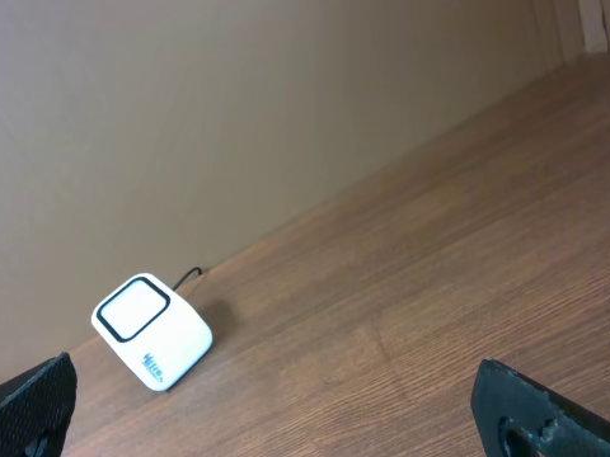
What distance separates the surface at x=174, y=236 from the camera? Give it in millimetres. 613 mm.
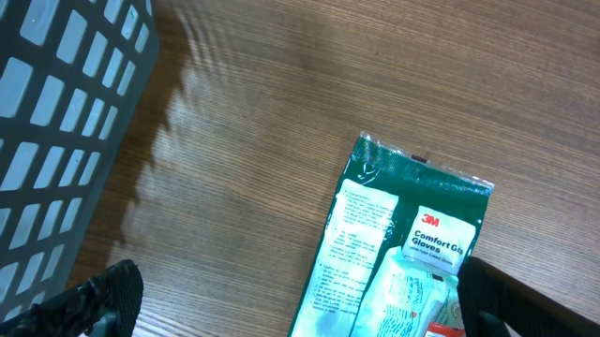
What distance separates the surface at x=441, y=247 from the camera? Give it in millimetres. 270 mm.
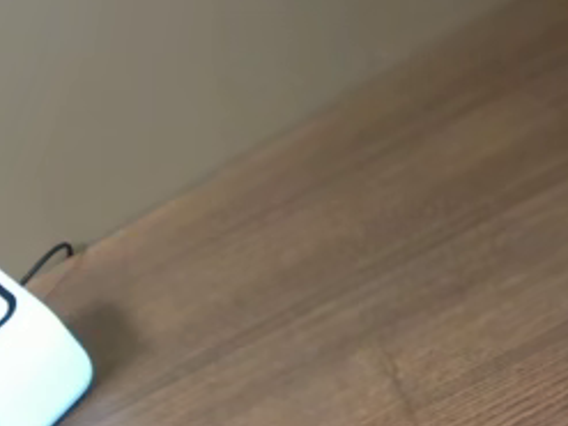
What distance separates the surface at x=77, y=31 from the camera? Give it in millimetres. 560 mm.
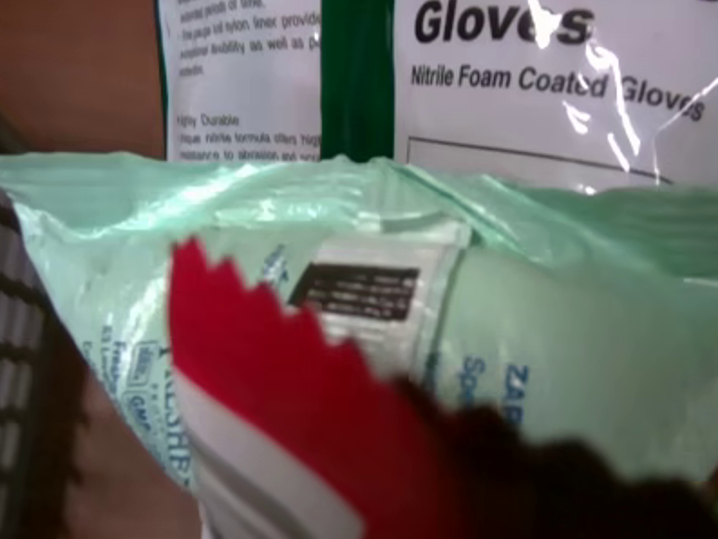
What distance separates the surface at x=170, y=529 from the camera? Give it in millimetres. 415 mm.
